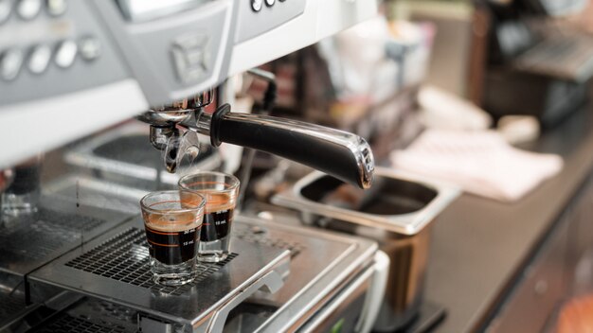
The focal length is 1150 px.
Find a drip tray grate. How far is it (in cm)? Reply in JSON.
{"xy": [134, 263], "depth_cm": 87.7}
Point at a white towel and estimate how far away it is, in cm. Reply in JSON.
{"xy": [477, 162], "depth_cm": 153.0}
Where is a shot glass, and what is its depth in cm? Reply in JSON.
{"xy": [172, 234], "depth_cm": 83.7}
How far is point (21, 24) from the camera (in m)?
0.632
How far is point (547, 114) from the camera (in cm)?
177.9
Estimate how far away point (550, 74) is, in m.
1.743
